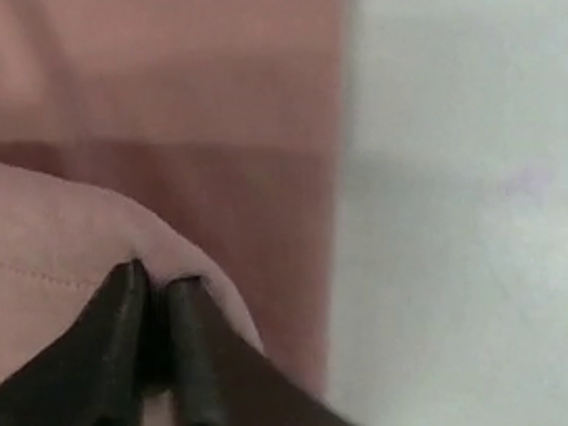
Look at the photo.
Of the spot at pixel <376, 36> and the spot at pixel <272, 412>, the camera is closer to the spot at pixel <272, 412>.
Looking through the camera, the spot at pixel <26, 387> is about 8.7 cm away.
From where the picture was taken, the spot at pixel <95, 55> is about 20.0 cm away.
